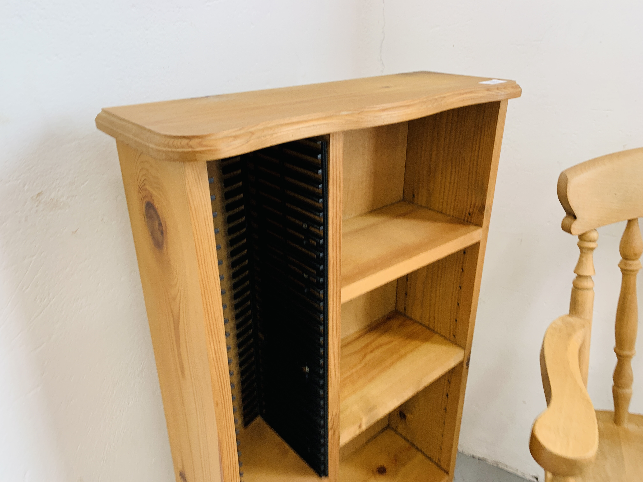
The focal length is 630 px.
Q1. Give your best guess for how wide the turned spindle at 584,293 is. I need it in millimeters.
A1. ~37 mm

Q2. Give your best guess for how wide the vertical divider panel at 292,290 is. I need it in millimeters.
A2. ~141 mm

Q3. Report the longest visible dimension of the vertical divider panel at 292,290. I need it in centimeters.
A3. ~51.6 cm

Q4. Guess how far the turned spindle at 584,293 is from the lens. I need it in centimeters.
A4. ~105.7 cm

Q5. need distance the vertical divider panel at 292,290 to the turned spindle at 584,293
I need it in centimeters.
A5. ~49.6 cm

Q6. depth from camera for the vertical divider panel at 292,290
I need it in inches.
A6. ~38.0 in

